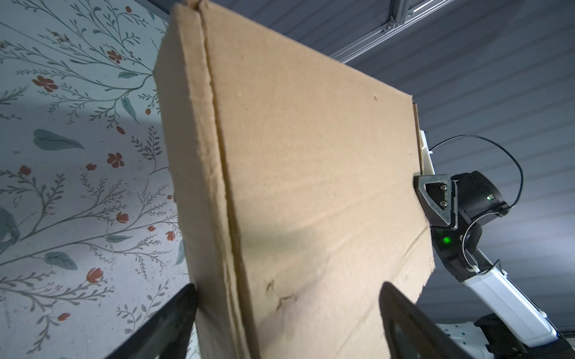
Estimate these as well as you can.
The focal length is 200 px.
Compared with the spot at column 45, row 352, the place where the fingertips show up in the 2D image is higher.
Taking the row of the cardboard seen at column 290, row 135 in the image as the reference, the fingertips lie below it.
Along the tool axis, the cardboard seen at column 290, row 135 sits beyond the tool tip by 0.03 metres.
